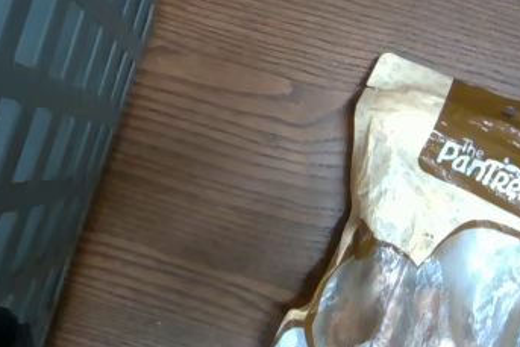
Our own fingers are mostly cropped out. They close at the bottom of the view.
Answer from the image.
[INFO] the snack pouch at (502, 187) distance from fingertips: 210 millimeters.
[INFO] fingertip-to-label at (498, 144) distance: 214 millimeters.
